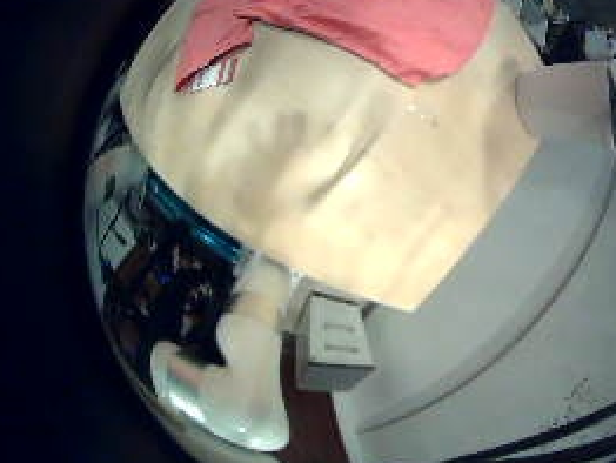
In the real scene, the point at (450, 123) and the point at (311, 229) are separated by 12 inches, point to point.
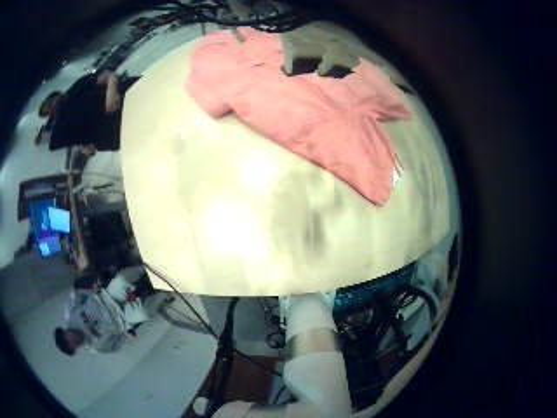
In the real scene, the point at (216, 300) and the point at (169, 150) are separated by 22 inches, point to point.
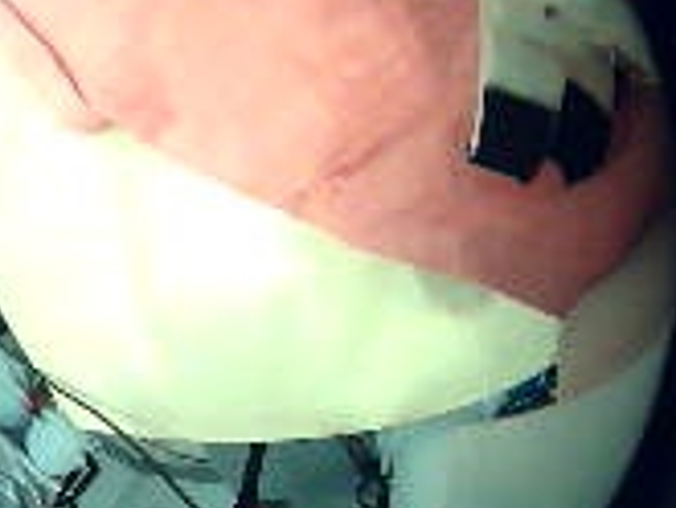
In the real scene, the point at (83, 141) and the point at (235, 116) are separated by 5 inches, point to point.
